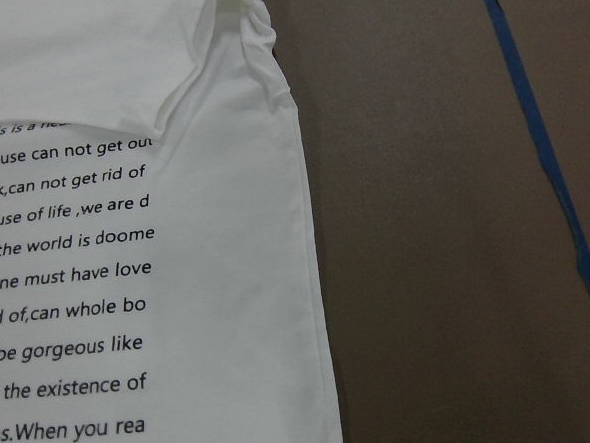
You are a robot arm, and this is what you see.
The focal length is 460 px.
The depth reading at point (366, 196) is 283 millimetres.
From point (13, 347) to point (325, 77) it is 262 millimetres.
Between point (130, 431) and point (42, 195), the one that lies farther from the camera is point (42, 195).
